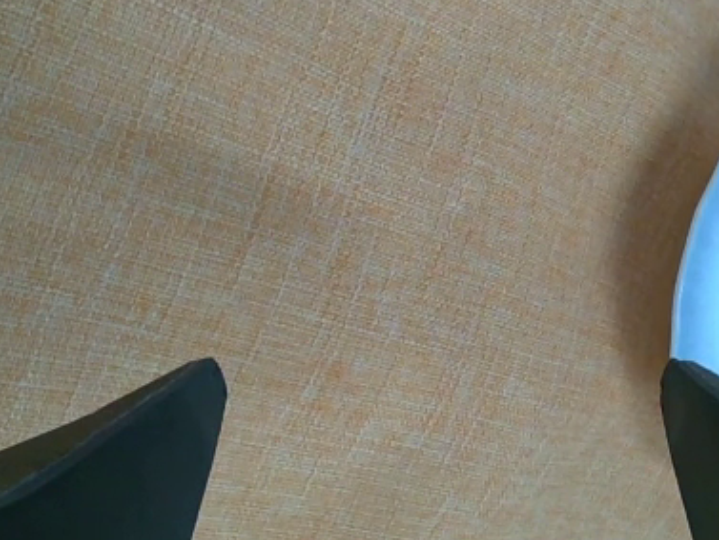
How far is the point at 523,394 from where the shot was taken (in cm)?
28.6

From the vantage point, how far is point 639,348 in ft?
1.009

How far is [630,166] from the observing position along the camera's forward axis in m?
0.288

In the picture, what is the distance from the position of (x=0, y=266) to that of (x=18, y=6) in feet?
0.216

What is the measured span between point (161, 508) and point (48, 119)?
0.123 meters

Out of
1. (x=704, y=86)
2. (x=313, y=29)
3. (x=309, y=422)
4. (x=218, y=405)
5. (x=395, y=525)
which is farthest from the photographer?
(x=704, y=86)

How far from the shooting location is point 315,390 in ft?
0.820

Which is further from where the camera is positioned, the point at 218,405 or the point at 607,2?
the point at 607,2

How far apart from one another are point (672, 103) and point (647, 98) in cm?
1.4

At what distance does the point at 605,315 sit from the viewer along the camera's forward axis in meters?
0.296

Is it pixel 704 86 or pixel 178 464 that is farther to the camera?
pixel 704 86

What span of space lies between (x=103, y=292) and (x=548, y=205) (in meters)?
0.156

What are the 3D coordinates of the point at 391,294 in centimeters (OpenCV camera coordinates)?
(1.1, 0.8, 25.5)

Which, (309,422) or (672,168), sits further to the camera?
(672,168)

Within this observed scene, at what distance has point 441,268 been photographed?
10.28 inches

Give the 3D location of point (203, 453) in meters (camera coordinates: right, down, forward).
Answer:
(-0.029, 0.034, 0.142)

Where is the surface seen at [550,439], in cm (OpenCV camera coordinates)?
(7.7, 6.9, 29.6)

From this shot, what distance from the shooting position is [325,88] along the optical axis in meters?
0.234

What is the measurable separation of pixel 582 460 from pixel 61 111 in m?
0.232

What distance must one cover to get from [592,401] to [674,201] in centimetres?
9.1

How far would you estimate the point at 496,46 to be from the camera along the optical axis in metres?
0.255

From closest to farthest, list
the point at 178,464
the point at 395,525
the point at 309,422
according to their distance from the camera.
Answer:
the point at 178,464, the point at 309,422, the point at 395,525

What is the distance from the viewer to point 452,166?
25.6 centimetres
